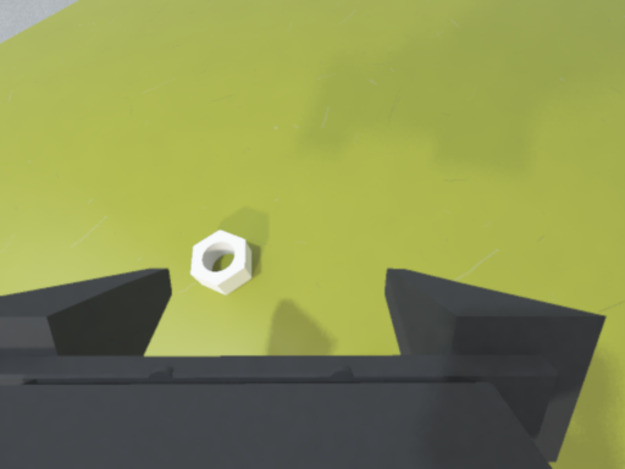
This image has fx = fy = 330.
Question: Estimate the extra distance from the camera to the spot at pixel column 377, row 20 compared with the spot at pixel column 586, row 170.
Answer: 0.113 meters

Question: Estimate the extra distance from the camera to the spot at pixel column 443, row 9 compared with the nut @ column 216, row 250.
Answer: 0.123 meters

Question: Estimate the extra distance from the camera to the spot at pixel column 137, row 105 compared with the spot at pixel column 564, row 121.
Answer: 0.060 meters

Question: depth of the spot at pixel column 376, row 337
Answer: 0.182 meters

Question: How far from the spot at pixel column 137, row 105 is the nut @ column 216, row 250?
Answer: 0.190 meters

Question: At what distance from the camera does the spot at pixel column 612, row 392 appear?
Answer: 0.159 meters

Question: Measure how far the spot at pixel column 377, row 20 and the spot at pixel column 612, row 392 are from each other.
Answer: 0.353 meters

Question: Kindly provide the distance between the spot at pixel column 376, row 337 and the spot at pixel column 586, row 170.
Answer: 0.185 meters

